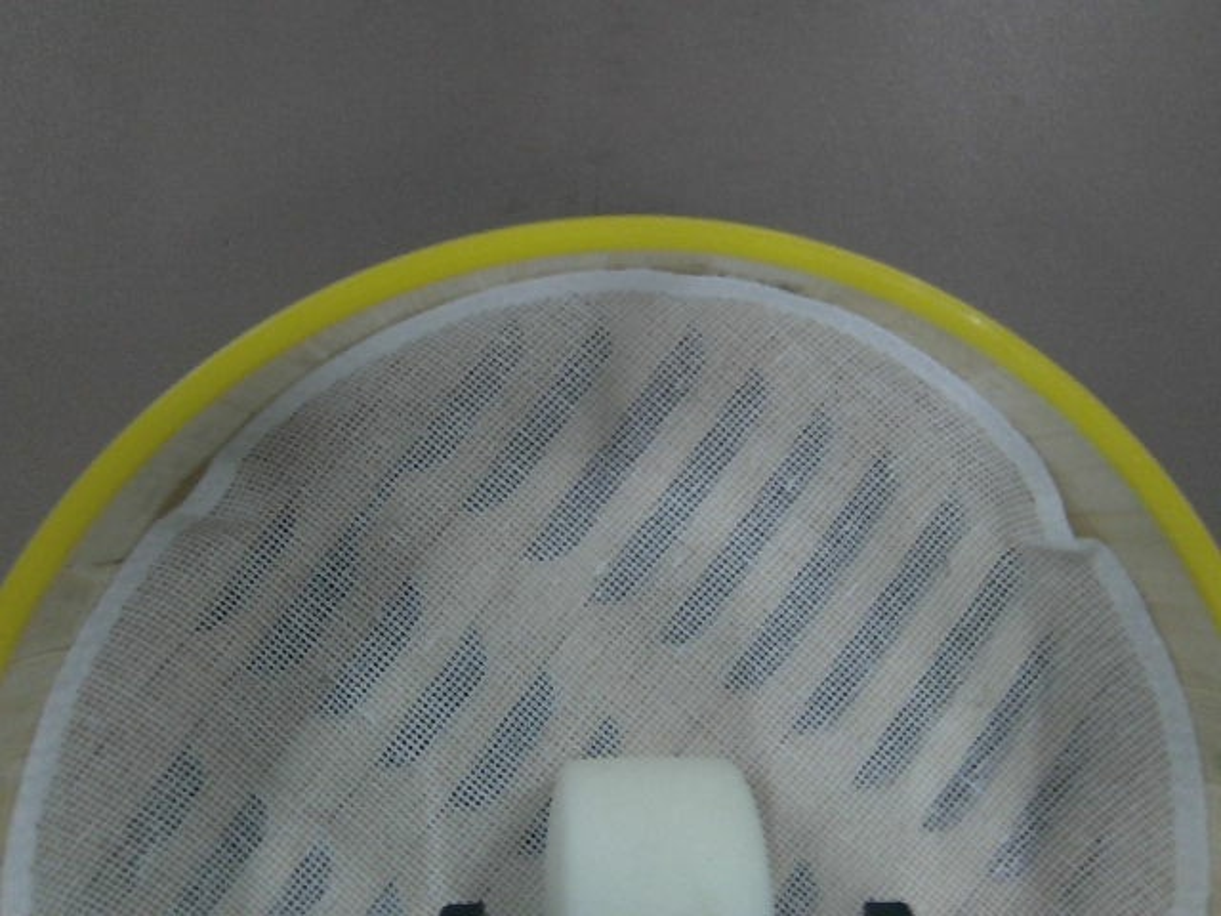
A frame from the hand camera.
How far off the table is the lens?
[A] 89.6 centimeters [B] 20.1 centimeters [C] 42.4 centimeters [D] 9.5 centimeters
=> B
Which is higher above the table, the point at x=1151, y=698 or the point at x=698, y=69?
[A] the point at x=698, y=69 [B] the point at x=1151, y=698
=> B
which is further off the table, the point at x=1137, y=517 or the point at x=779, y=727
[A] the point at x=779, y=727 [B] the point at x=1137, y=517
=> B
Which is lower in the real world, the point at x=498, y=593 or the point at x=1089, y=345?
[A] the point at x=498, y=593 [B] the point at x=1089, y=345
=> B
